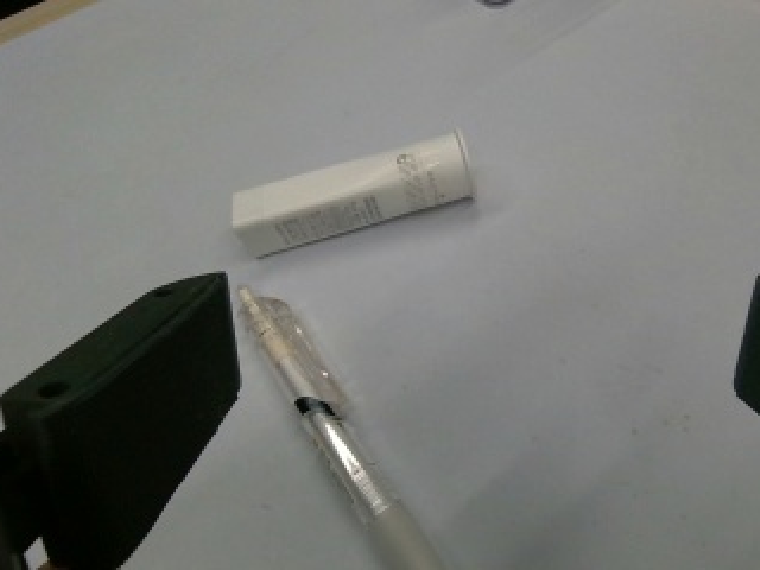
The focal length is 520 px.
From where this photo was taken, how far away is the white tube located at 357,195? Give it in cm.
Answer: 18.5 cm.
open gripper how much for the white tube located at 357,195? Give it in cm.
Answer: 2.5 cm.
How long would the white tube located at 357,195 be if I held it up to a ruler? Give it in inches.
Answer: 3.4 in.
